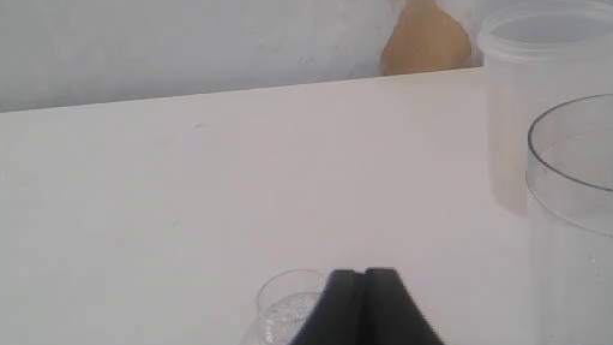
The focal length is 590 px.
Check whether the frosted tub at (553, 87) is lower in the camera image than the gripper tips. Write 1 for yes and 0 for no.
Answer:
0
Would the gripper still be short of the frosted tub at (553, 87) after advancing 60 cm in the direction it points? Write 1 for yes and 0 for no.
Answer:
0
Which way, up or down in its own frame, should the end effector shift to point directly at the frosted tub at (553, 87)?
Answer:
down
